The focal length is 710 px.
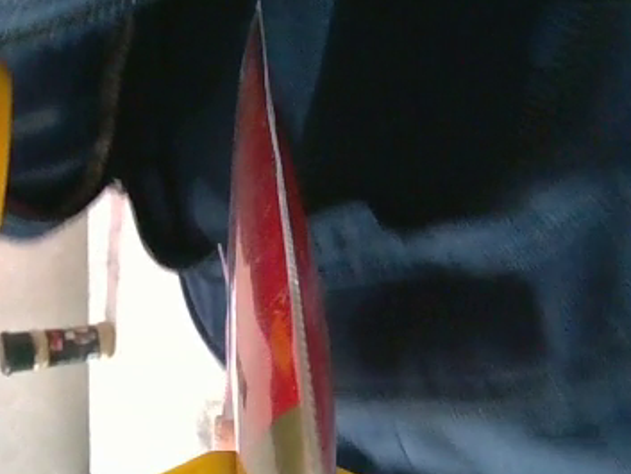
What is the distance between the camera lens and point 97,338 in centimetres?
67.8

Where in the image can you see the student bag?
(551, 151)

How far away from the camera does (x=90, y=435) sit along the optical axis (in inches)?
29.97

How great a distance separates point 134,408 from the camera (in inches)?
25.16

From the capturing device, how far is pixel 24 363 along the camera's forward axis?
25.06 inches

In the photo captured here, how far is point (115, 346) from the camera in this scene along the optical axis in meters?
0.69

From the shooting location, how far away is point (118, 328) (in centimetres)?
67.5

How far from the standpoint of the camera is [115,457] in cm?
69.2

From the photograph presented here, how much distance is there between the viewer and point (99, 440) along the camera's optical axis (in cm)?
73.6

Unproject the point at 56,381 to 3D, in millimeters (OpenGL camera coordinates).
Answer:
(-305, -170, -809)
